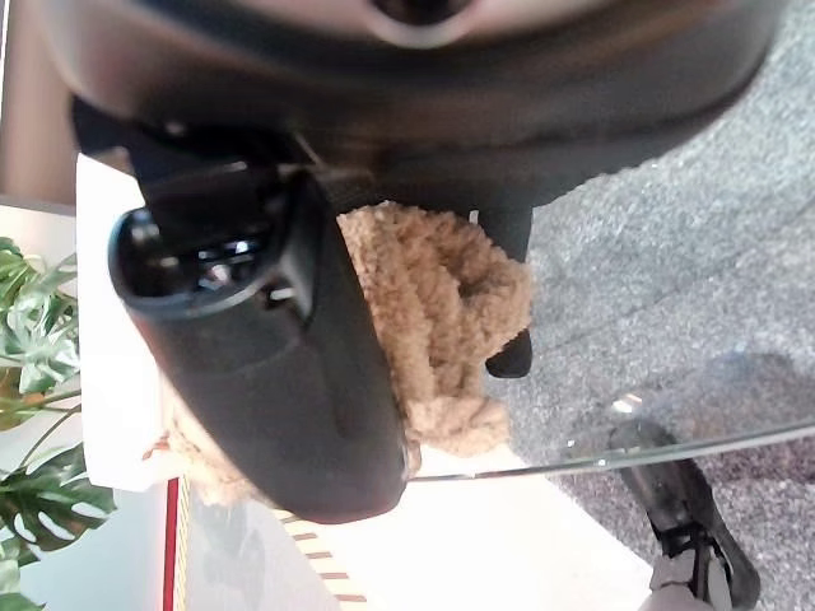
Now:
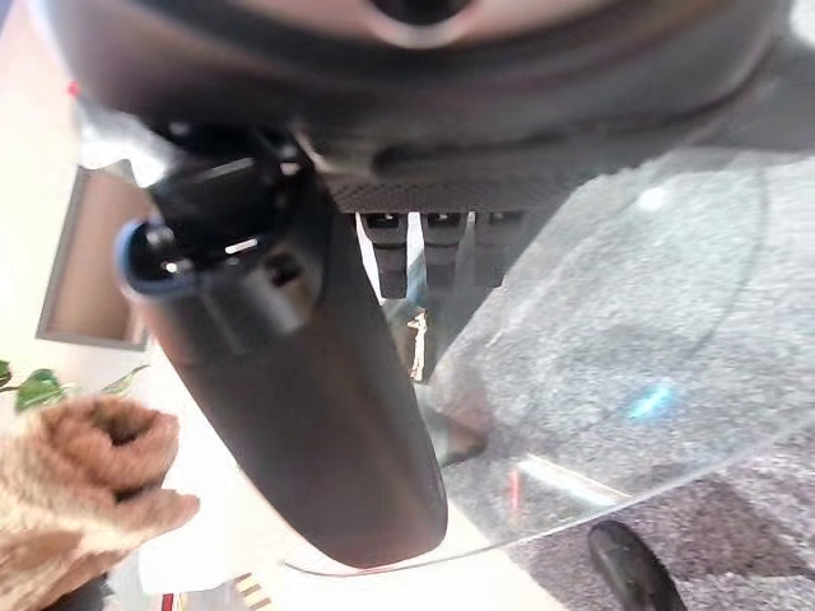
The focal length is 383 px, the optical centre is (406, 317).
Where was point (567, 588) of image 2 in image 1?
[577, 483]
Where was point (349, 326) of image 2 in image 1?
on the gripper
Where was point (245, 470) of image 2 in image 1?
moved
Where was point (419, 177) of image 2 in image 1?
on the gripper
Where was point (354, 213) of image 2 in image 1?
on the gripper
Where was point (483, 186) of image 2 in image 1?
on the gripper
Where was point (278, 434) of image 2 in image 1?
on the gripper
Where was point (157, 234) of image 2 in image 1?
on the gripper
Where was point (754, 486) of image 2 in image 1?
out of view
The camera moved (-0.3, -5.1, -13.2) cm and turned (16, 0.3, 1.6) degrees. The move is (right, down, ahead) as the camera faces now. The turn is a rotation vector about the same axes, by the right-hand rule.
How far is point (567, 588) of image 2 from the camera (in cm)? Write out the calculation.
Match in image 1: (577, 483)
Lens distortion: small
Corrected for the turn = (577, 483) rotated by (-16, -0.3, -1.6) degrees = (613, 625)
Shift in x = 613 − 567 = 46 px
Pixels from centre = 613 − 406 = 207 px
Depth = (focal length × move right − pixels from centre × move ahead) ÷ shift = (383 × (-0.3) − 207 × (-13.2)) ÷ 46 = (-114.9 − (-2732.4)) ÷ 46 = 2617.5 ÷ 46 = 56.9 cm
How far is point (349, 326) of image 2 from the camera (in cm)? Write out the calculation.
Match in image 1: it moves with the camera, so can't triangulate
Depth ≈ 7.8 cm
